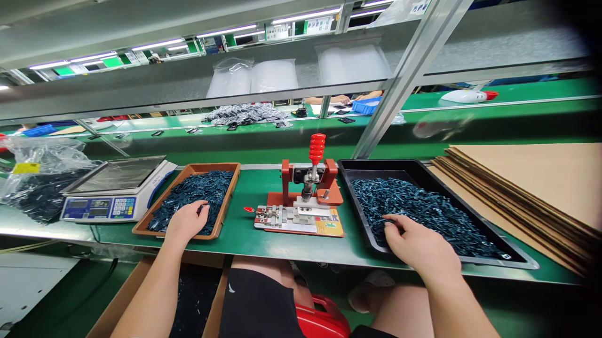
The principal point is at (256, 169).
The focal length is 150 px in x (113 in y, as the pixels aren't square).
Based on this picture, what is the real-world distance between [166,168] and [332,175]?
642 mm

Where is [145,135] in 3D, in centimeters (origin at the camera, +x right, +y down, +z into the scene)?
(-93.8, -37.9, 124.3)

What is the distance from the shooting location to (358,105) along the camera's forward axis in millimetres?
1009

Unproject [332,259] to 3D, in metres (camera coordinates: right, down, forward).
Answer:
(0.181, 0.284, 0.350)

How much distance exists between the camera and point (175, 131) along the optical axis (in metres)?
1.166

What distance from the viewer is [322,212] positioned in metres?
0.345

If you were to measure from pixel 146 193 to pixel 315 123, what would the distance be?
3.849ft

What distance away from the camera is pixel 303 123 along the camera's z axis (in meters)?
1.181

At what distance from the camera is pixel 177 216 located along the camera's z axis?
1.211 feet

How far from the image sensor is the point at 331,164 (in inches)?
12.11

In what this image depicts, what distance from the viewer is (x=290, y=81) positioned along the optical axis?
41.4 centimetres

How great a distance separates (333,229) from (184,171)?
0.598 m

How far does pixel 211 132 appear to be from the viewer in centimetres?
115.8

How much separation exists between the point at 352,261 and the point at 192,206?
0.426 meters

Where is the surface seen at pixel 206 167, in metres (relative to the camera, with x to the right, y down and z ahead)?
(-0.226, -0.013, 0.662)

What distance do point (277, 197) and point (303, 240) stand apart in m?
0.171

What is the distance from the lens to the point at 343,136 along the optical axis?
4.929 feet
